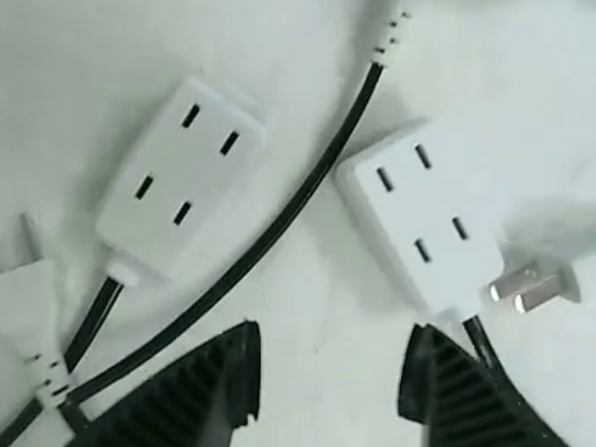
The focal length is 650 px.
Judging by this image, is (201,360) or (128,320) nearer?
(201,360)

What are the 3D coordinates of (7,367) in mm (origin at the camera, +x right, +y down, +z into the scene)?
(-85, 42, 188)

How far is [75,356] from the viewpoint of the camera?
0.19 m

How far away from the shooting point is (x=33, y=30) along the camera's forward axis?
188mm

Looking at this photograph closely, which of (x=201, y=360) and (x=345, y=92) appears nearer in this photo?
(x=201, y=360)

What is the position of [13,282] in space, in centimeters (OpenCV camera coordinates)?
(-8.2, 1.7, 18.6)

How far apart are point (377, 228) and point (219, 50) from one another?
0.07m

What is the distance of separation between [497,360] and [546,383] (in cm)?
1.9

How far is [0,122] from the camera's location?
7.36 inches

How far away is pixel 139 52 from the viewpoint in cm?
19.1

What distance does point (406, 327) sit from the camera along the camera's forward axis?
0.648 ft

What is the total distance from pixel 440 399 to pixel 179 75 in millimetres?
126

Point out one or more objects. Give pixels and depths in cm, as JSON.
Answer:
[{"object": "loose round-pin plug", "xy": [10, 290], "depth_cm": 18.6}, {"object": "flat-prong plug", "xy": [535, 288], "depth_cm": 20.1}]

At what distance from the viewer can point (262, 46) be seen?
0.634 ft

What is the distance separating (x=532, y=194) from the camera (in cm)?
20.2

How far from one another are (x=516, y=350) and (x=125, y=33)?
15.1 cm

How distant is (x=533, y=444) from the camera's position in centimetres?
9.3
